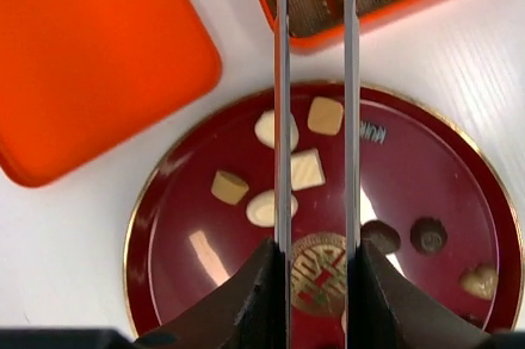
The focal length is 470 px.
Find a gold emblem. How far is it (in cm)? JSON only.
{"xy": [317, 253], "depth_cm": 37.0}
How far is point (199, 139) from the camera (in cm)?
34.7
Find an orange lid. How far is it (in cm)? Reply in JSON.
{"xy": [79, 42], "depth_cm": 34.3}
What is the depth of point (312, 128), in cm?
34.3
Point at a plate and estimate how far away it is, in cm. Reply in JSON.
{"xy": [428, 185], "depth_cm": 36.2}
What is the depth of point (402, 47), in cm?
34.7
